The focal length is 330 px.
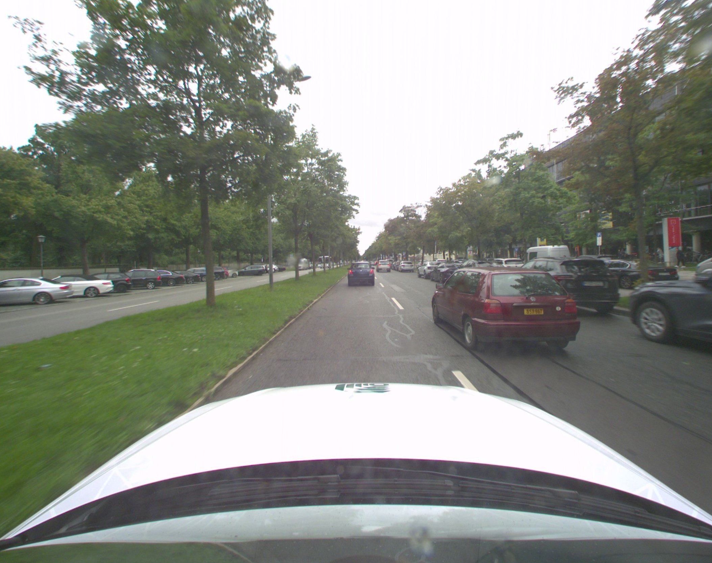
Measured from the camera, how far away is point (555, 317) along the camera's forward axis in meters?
4.56

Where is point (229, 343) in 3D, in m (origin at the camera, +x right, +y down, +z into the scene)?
(-2.07, 0.98, 5.49)

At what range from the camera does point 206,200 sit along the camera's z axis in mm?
8918

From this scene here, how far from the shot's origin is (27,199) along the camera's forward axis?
17.3 meters

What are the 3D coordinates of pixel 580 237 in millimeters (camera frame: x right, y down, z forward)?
(23120, -4492, 33430)

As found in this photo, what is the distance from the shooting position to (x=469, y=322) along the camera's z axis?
555 cm

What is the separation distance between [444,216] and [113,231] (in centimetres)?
2673

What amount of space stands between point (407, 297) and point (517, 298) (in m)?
9.27

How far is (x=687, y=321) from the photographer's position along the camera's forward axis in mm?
5432

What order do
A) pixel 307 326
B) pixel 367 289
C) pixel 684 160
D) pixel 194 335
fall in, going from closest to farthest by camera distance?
pixel 194 335 < pixel 307 326 < pixel 684 160 < pixel 367 289

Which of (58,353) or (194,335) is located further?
(194,335)

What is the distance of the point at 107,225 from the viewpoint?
24235mm

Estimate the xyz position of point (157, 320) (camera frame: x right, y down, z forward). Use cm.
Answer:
(-489, 93, 821)

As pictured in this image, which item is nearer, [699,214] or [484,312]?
[484,312]

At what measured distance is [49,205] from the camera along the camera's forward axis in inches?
841

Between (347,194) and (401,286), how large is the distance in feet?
21.2

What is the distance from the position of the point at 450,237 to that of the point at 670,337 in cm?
2274

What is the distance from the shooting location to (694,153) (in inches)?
389

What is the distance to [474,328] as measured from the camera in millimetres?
5449

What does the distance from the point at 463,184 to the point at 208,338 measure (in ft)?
66.1

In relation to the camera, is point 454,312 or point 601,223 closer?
point 454,312

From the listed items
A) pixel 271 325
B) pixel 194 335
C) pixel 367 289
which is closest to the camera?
pixel 194 335

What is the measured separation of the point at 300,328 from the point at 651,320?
272 inches
